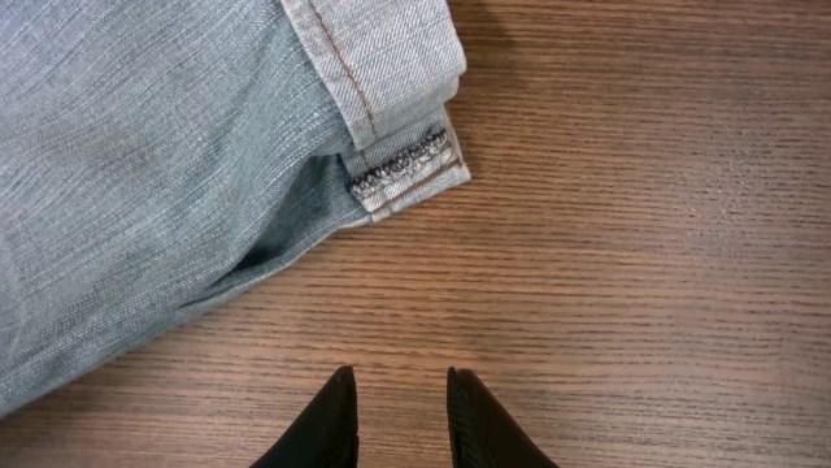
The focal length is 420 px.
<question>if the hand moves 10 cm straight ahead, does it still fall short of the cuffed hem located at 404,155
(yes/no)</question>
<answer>no</answer>
